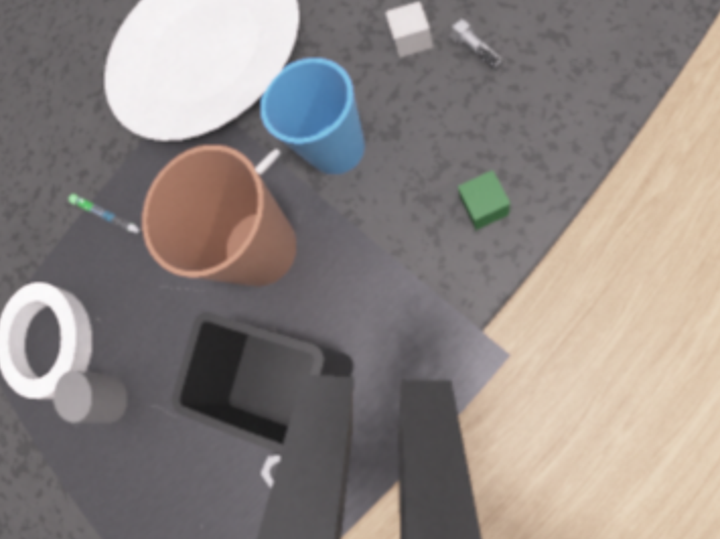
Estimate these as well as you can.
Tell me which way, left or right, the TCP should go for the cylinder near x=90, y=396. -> left
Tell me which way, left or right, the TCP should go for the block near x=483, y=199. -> right
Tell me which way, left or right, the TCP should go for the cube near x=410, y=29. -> right
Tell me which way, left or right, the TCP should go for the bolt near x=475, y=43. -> right
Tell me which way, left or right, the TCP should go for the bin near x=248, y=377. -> left
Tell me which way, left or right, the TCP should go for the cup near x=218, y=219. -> left
